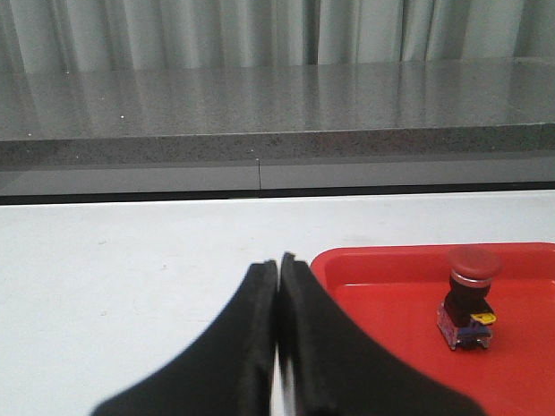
[request] what is distance of the red button at pixel (469, 297) to the camera
Answer in cm.
[reply] In camera coordinates, the red button at pixel (469, 297) has a depth of 34.0 centimeters.
[request] At what distance from the camera does the red tray at pixel (366, 272) appear? Answer in cm.
[reply] The red tray at pixel (366, 272) is at a depth of 43.7 centimeters.
[request] Could you work out the distance between the red tray at pixel (366, 272) and the red button at pixel (469, 297)? Answer in cm.
[reply] distance from the red tray at pixel (366, 272) to the red button at pixel (469, 297) is roughly 11.3 centimeters
[request] At what distance from the camera does the spot at pixel (99, 65) appear? Answer in cm.
[reply] Measured from the camera, the spot at pixel (99, 65) is 112.7 centimeters away.
[request] For this photo, is the spot at pixel (452, 23) or the spot at pixel (363, 279) closer to the camera?
[reply] For the spot at pixel (452, 23) versus the spot at pixel (363, 279), closer to the camera is the spot at pixel (363, 279).
